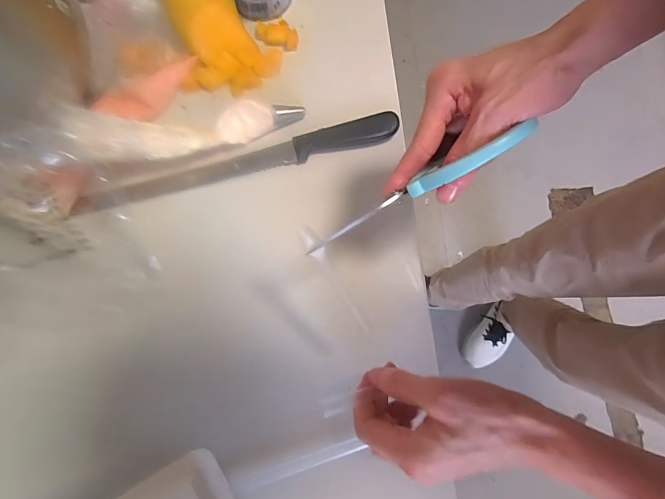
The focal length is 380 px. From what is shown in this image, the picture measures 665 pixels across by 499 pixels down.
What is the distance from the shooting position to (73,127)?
0.342 m

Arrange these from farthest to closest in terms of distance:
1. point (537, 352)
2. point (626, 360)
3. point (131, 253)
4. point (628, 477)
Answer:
point (537, 352) → point (626, 360) → point (131, 253) → point (628, 477)

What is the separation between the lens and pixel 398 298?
399 millimetres

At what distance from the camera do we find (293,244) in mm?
409

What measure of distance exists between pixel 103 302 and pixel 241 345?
149 millimetres

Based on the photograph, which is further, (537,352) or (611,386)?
(537,352)

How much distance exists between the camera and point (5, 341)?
39.8cm

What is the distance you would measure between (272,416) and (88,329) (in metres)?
0.210

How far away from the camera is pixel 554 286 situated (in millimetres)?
642

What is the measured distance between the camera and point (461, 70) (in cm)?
25.4

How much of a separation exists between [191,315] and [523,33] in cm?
246.7

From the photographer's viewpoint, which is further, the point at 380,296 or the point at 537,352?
the point at 537,352

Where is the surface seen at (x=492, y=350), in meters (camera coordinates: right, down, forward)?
(0.463, 0.291, 1.092)

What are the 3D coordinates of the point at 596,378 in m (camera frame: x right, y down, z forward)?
(0.410, 0.200, 0.585)

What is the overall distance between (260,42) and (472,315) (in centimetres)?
92.7

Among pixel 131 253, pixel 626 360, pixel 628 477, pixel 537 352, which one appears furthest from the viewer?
pixel 537 352

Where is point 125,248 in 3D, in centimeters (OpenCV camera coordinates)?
(-21.4, -0.1, 39.0)

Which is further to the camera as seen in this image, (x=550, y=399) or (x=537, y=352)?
(x=550, y=399)

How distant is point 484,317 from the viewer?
109.3cm

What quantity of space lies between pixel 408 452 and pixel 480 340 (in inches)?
37.14

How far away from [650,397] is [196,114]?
678mm

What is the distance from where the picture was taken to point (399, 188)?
0.289 m

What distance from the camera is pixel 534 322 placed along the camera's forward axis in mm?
873
